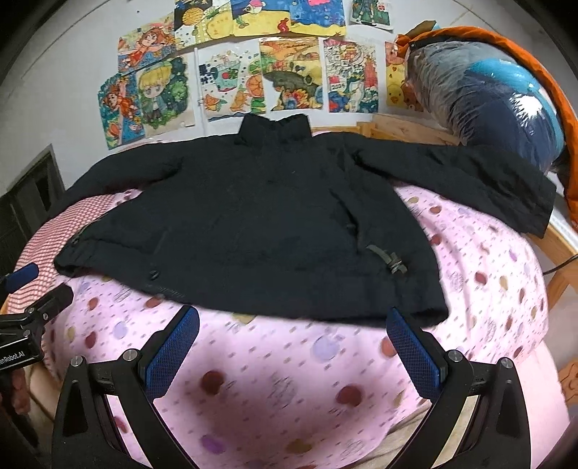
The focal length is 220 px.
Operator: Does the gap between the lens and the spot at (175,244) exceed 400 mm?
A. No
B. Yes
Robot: A
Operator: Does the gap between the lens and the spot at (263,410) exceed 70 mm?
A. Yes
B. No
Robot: A
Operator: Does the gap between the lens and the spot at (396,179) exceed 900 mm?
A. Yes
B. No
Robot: B
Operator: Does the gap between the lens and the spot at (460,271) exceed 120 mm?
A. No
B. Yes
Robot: B
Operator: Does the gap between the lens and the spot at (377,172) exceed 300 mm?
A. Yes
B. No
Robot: A
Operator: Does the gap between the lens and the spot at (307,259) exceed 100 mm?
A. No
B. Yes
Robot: B
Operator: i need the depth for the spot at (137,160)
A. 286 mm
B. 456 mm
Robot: B
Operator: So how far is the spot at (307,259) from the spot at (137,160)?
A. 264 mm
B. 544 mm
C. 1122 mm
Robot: B
